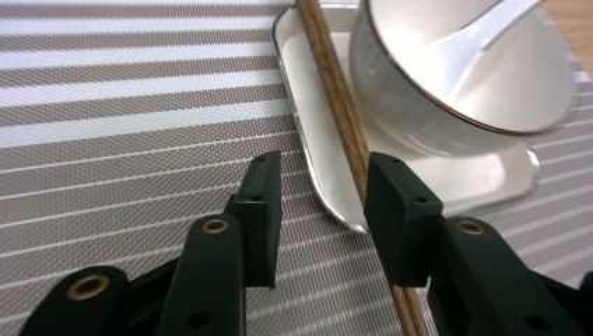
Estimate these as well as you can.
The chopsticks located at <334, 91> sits 181 millimeters from the camera.
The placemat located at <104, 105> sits 159 millimeters from the camera.
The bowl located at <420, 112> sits 130 millimeters from the camera.
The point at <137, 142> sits 156 millimeters from the camera.
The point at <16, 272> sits 125 millimeters from the camera.
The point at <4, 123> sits 145 millimeters from the camera.
